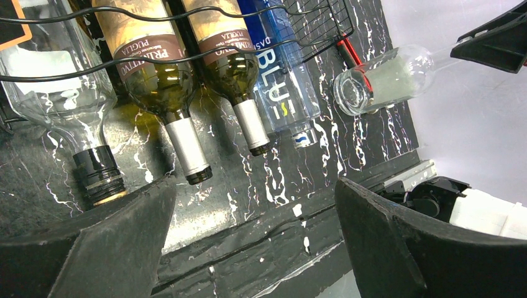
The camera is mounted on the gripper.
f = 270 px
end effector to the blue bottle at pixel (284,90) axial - 21.3 cm
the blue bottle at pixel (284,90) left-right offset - Right 3.7 cm
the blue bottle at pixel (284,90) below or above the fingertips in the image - Above
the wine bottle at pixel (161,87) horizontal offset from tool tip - Left 9.2 cm
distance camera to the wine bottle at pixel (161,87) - 26.2 cm
